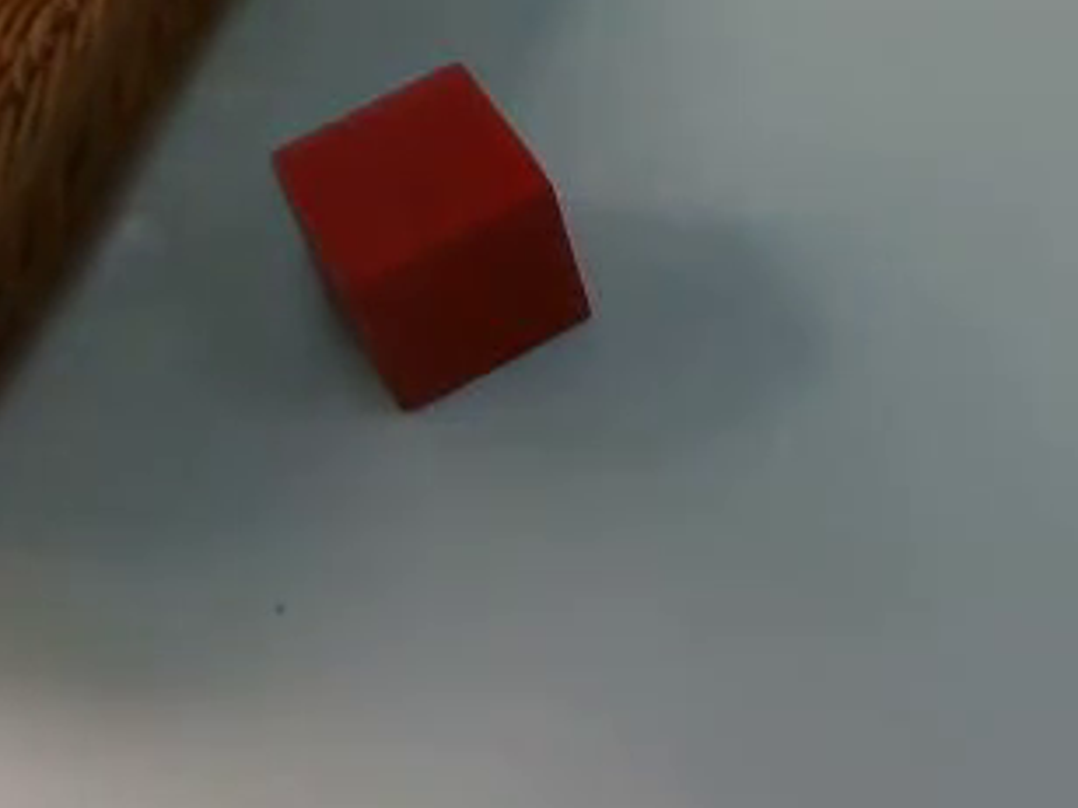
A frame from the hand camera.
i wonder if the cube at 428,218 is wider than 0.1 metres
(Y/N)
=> N.
